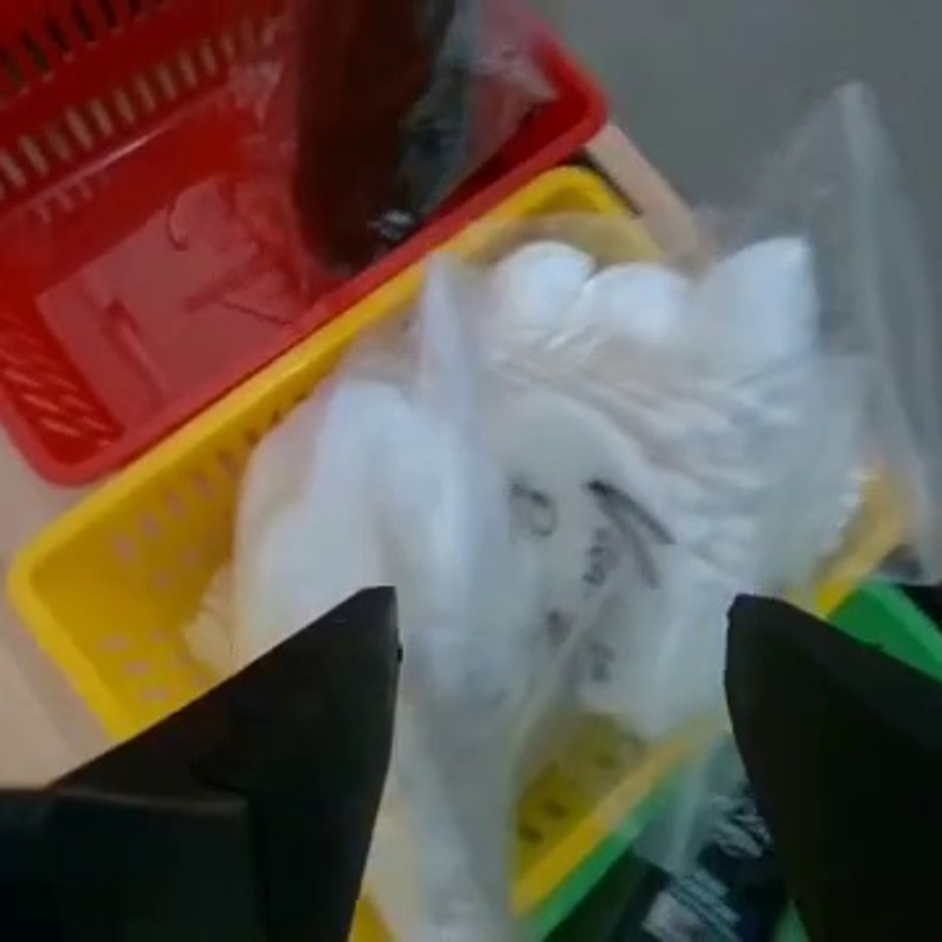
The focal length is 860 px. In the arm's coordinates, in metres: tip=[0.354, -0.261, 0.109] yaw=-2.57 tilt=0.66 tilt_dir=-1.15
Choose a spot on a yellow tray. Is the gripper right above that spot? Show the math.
Yellow tray: pixel (142, 590)
Going straight down, the gripper lands at: (519, 647)
Gap right in the picture ≈ -0.076 m
Gap up in the picture ≈ 0.015 m
Picture right, in the arm's axes = (cos(yaw), sin(yaw)) = (cos(-2.57), sin(-2.57)) = (-0.841, -0.541)
Picture up, in the arm's axes = (-sin(yaw), cos(yaw)) = (0.541, -0.841)
Move = gap right × picture right + gap up × picture up = -0.076 × (-0.841, -0.541) + 0.015 × (0.541, -0.841) = (0.072, 0.029) m
New position = tip + move = (0.354, -0.261) + (0.072, 0.029) = (0.426, -0.232) m
Length of the move = √(0.072² + 0.029²) = 0.078 m
Lined up (within 0.02 m)? 0.078 ≥ 0.02, so no
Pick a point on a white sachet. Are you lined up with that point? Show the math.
White sachet: pixel (558, 485)
Going straight down, the gripper lands at: (519, 647)
Gap right in the picture ≈ 0.006 m
Gap up in the picture ≈ 0.027 m
Picture right, in the arm's axes = (cos(yaw), sin(yaw)) = (cos(-2.57), sin(-2.57)) = (-0.841, -0.541)
Picture up, in the arm's axes = (-sin(yaw), cos(yaw)) = (0.541, -0.841)
Move = gap right × picture right + gap up × picture up = 0.006 × (-0.841, -0.541) + 0.027 × (0.541, -0.841) = (0.010, -0.026) m
New position = tip + move = (0.354, -0.261) + (0.010, -0.026) = (0.364, -0.287) m
Length of the move = √(0.010² + (-0.026)²) = 0.028 m
Lined up (within 0.02 m)? 0.028 ≥ 0.02, so no
